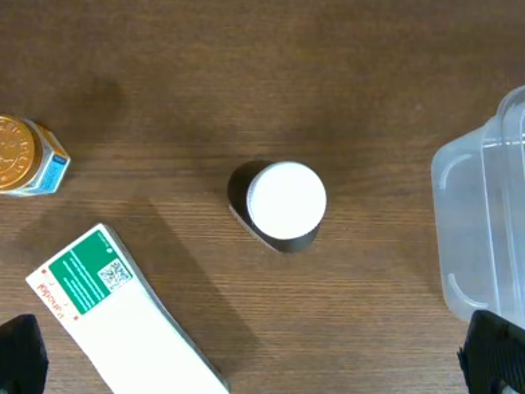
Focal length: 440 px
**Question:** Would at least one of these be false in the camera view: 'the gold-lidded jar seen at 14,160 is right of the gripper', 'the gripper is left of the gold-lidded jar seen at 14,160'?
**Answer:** yes

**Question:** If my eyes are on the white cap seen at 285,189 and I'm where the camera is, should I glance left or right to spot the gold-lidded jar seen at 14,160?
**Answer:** left

